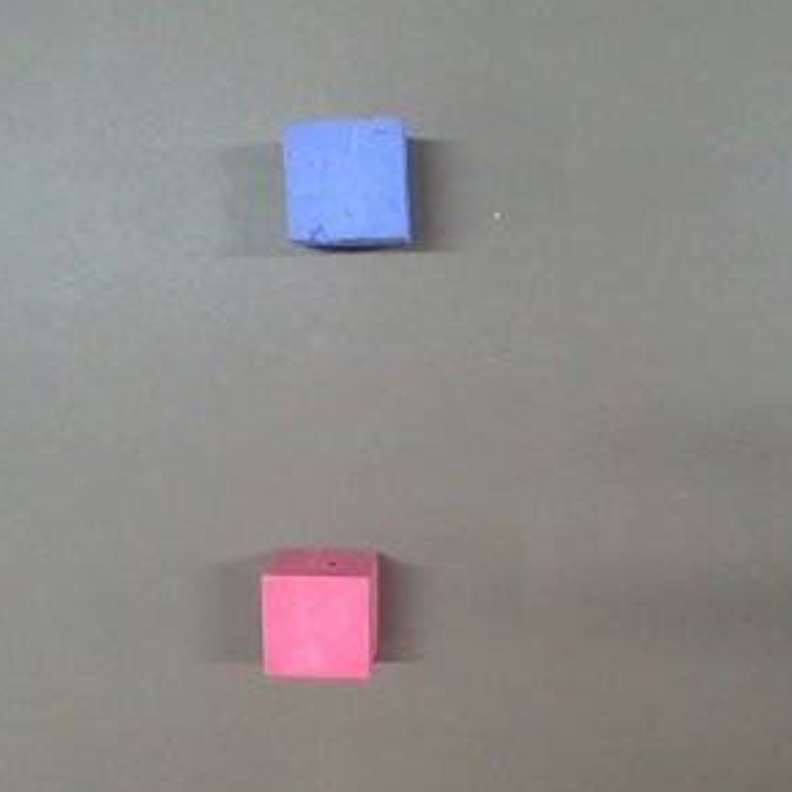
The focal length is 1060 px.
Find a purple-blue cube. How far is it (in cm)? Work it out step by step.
Location: (348, 192)
Endpoints: (343, 118), (350, 246)
Apparent size = sqrt((350 - 343)**2 + (246 - 118)**2) = 128 px
Physical size ~ 6.3 cm
Depth = focal length * physical size / apparent size = 1060 * 6.3 / 128 = 52.2 cm
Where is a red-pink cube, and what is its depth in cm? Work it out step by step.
Location: (318, 594)
Endpoints: (263, 613), (375, 613)
Apparent size = 375 - 263 = 112 px
Physical size ~ 6.3 cm
Depth = focal length * physical size / apparent size = 1060 * 6.3 / 112 = 59.6 cm
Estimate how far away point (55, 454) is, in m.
0.63
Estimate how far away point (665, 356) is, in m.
0.61
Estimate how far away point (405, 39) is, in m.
0.58
